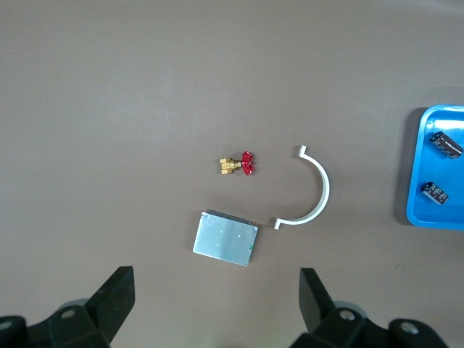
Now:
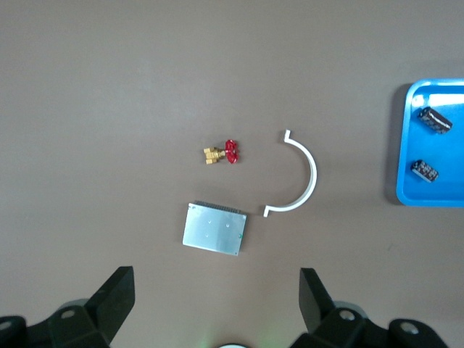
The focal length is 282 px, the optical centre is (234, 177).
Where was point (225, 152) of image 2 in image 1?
[242, 164]
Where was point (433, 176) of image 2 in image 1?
[443, 199]
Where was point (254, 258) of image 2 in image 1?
[263, 269]
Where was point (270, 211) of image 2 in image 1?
[281, 224]
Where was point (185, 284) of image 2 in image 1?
[191, 292]
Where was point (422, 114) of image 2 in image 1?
[434, 139]
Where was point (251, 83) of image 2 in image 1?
[271, 98]
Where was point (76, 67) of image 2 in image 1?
[100, 72]
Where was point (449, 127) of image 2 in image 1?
[460, 153]
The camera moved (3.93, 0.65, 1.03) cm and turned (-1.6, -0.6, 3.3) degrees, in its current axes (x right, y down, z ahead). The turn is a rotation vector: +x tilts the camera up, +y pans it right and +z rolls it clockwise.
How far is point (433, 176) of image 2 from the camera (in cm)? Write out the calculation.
In image 1: (443, 199)
Lens distortion: small
With the camera's turn undone = (443, 199) rotated by (1.6, 0.6, -3.3) degrees = (448, 179)
Disparity in x = 448 - 433 = 15 px
Pixels from centre = 448 - 234 = 214 px
Depth = (focal length * move right - pixels from centre * move ahead) / disparity = (282 * 3.93 - 214 * 1.03) / 15 = (1108.26 - 220.42) / 15 = 887.84 / 15 = 59.2 cm
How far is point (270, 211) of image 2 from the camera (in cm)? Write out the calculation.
In image 1: (281, 224)
Lens distortion: small
With the camera's turn undone = (281, 224) rotated by (1.6, 0.6, -3.3) degrees = (286, 213)
Disparity in x = 286 - 270 = 16 px
Pixels from centre = 286 - 234 = 52 px
Depth = (focal length * move right - pixels from centre * move ahead) / disparity = (282 * 3.93 - 52 * 1.03) / 16 = (1108.26 - 53.56) / 16 = 1054.7 / 16 = 65.9 cm
